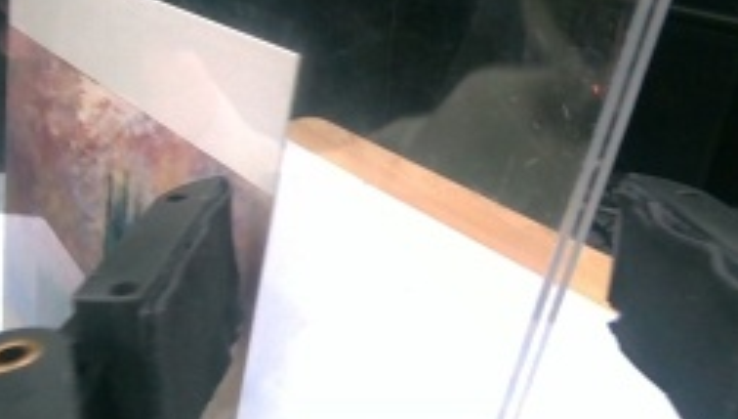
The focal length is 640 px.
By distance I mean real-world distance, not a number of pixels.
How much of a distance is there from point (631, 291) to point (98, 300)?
75mm

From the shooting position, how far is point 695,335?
0.08 m

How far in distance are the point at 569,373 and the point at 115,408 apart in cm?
35.7

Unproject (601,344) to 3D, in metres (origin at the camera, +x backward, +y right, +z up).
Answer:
(-0.414, 0.150, -0.086)

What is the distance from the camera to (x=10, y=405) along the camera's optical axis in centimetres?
6.0

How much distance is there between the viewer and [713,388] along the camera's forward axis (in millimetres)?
78

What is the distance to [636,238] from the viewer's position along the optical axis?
3.72 inches

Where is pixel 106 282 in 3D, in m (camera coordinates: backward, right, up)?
(-0.075, -0.031, -0.009)

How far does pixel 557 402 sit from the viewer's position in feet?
1.21

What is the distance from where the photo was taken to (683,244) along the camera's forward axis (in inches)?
3.29

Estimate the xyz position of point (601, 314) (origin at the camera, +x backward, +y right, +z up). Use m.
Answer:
(-0.440, 0.160, -0.072)

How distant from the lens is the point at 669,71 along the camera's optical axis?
5.518ft

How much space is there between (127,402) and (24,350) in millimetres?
13

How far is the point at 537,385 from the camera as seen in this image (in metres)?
0.38

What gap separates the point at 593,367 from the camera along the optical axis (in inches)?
15.56
